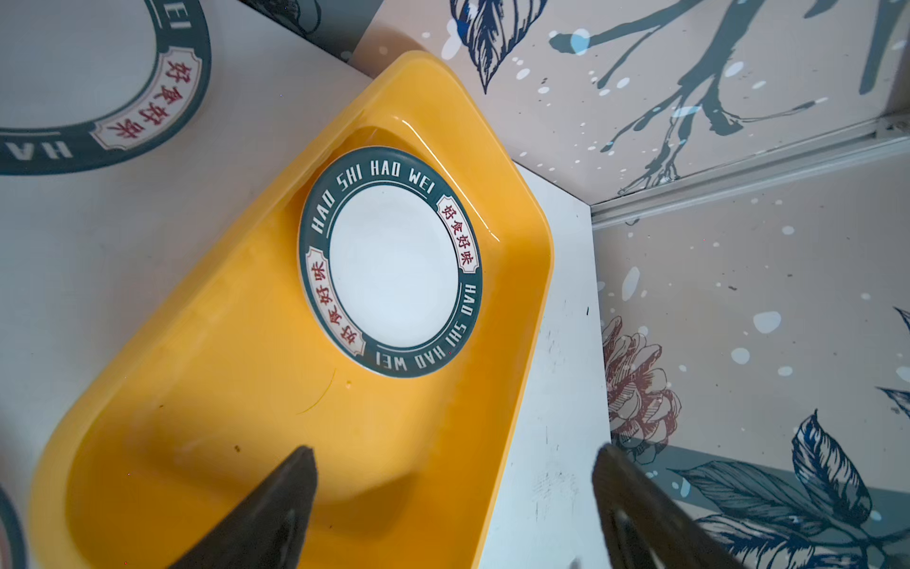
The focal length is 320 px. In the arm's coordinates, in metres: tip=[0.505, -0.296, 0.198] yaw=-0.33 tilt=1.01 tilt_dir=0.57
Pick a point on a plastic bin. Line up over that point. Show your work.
Plastic bin: at (222, 394)
Spot straight below the gripper: (265, 411)
Gap right in the image ≈ -0.026 m
Gap up in the image ≈ 0.012 m
Image right, in the arm's axes = (cos(yaw), sin(yaw)) = (cos(-0.33), sin(-0.33)) = (0.946, -0.324)
Image up, in the arm's axes = (-sin(yaw), cos(yaw)) = (0.324, 0.946)
Move = gap right × image right + gap up × image up = -0.026 × (0.946, -0.324) + 0.012 × (0.324, 0.946) = (-0.021, 0.020) m
Target = tip + move = (0.505, -0.296) + (-0.021, 0.020) = (0.484, -0.276) m
Distance to move = √((-0.021)² + 0.020²) = 0.029 m
Lined up to begin with (within 0.02 m)? 0.029 ≥ 0.02, so no
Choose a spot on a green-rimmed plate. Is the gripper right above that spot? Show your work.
Green-rimmed plate: at (391, 261)
Spot straight below the gripper: (265, 411)
Gap right in the image ≈ 0.080 m
Gap up in the image ≈ 0.110 m
Image right, in the arm's axes = (cos(yaw), sin(yaw)) = (cos(-0.33), sin(-0.33)) = (0.946, -0.324)
Image up, in the arm's axes = (-sin(yaw), cos(yaw)) = (0.324, 0.946)
Move = gap right × image right + gap up × image up = 0.080 × (0.946, -0.324) + 0.110 × (0.324, 0.946) = (0.111, 0.078) m
Target = tip + move = (0.505, -0.296) + (0.111, 0.078) = (0.616, -0.218) m
Distance to move = √(0.111² + 0.078²) = 0.136 m
Lined up (within 0.02 m)? 0.136 ≥ 0.02, so no
